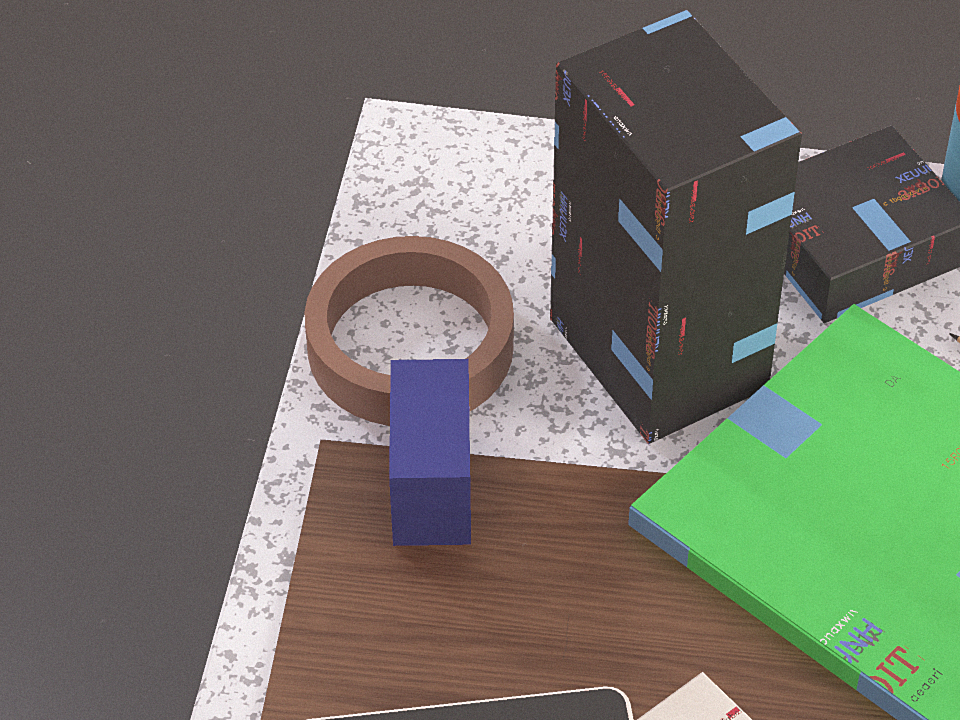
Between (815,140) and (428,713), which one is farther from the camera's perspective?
(815,140)

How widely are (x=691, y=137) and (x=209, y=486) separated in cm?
102.5

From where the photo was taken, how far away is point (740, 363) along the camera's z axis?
1134 millimetres

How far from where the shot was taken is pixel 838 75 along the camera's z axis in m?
2.289

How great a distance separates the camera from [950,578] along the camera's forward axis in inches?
42.28

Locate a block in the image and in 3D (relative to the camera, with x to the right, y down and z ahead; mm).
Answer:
(430, 452), at (-21, 39, 1075)

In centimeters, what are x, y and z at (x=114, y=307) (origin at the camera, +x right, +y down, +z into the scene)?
(-30.7, -4.4, 211.5)

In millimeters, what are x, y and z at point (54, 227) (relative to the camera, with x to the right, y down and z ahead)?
(-367, -114, 2174)

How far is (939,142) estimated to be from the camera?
2233mm

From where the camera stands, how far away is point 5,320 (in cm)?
210.6

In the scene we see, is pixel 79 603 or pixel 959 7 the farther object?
pixel 959 7

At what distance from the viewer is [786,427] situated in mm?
1127

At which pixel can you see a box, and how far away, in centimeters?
(669, 222), 102.9 centimeters

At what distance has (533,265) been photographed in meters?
1.212

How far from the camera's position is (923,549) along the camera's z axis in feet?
3.556

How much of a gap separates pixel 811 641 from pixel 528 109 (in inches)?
49.50

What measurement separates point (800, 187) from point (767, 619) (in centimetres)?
23.3

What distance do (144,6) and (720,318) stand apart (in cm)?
135.9

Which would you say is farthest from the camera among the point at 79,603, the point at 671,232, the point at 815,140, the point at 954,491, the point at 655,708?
the point at 815,140
